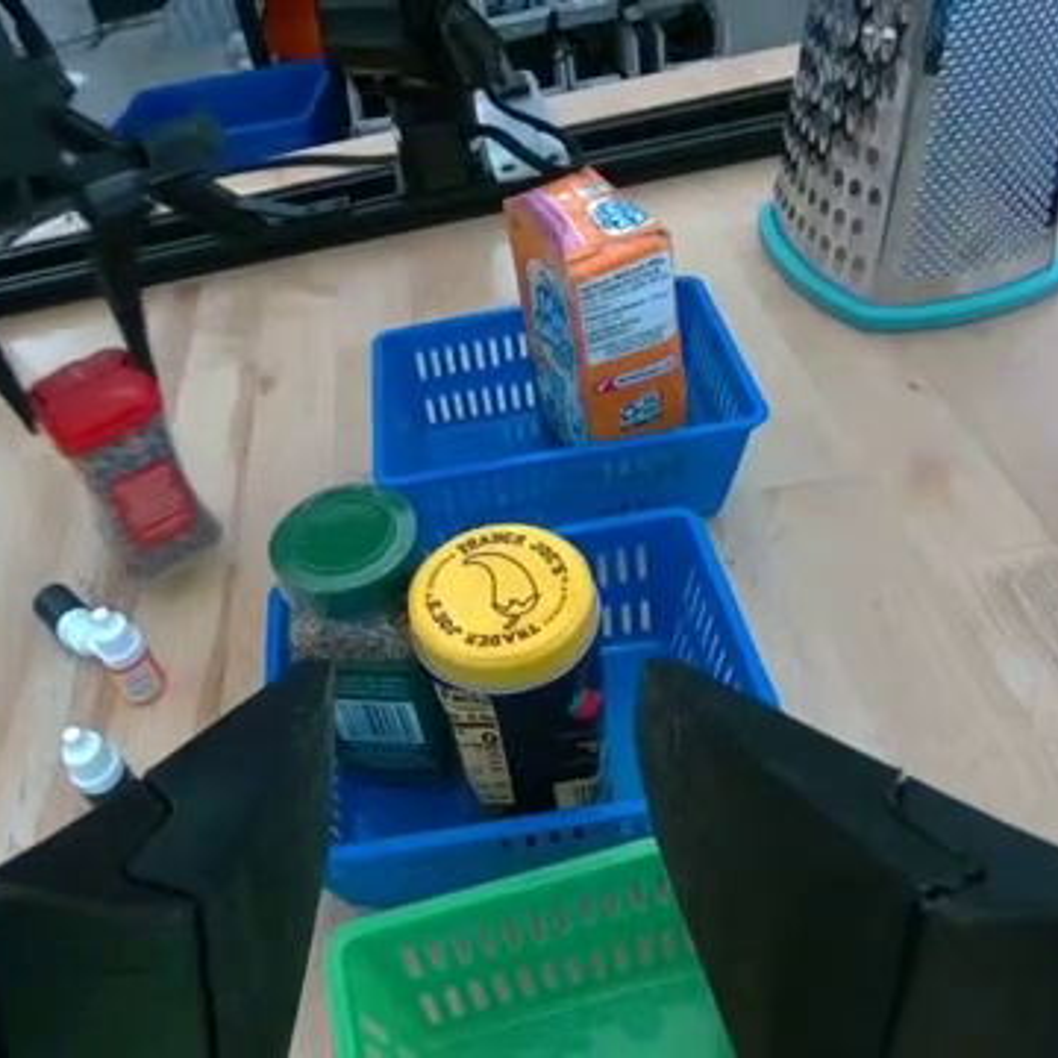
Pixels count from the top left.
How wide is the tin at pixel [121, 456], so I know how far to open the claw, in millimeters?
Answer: For the tin at pixel [121, 456], the width is 40 millimeters.
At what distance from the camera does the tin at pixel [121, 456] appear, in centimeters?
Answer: From where the picture was taken, the tin at pixel [121, 456] is about 39.4 centimeters away.
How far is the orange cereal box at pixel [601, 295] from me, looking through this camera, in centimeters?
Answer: The z-distance from the camera to the orange cereal box at pixel [601, 295] is 33.8 centimeters.
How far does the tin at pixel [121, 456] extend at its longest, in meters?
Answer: Measured end to end, the tin at pixel [121, 456] is approximately 0.096 meters.
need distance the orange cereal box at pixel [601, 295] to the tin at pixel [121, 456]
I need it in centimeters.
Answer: The segment joining the orange cereal box at pixel [601, 295] and the tin at pixel [121, 456] has a length of 20.2 centimeters.
